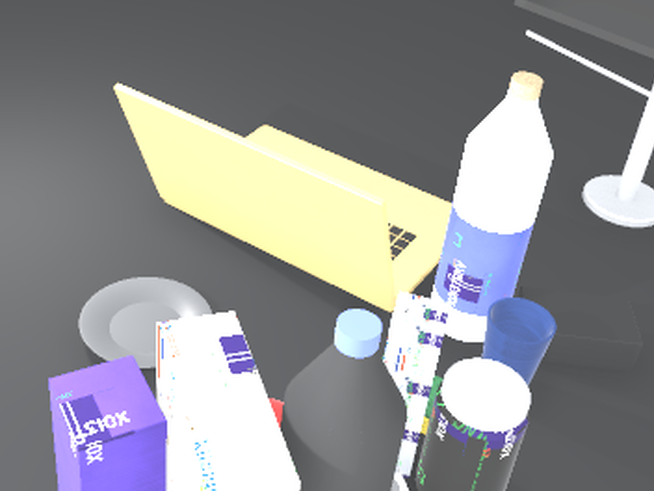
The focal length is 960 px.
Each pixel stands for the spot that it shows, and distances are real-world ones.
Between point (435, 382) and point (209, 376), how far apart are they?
1.230 ft

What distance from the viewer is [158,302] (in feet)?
3.55

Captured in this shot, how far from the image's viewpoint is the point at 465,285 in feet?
3.44

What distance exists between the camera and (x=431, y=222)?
1.25 metres

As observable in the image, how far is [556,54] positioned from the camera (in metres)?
1.71

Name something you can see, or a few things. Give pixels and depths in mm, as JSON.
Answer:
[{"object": "box", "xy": [415, 361], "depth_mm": 843}, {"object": "plate", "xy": [136, 317], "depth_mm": 1059}, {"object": "bottle", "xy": [339, 477], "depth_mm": 661}, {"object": "cup", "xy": [517, 326], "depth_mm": 1030}]

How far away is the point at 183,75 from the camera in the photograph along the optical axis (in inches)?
59.47

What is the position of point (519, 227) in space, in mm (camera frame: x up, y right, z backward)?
(18, 198, -1000)

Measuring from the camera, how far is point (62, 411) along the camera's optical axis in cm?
71.2

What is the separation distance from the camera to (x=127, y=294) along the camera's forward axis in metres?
1.08

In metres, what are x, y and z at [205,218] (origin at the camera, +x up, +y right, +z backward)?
(0.034, -0.155, -1.207)

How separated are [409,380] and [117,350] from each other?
0.33m

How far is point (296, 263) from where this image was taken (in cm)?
115.8
